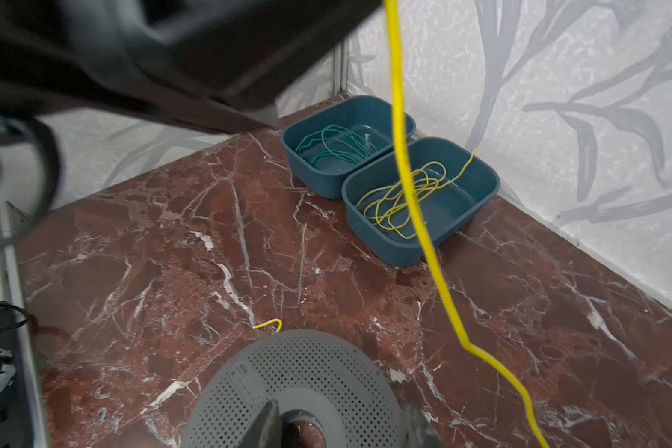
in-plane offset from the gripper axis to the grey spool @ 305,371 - Left by 0.028 m, then down by 0.146 m
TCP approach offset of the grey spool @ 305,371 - 0.145 m
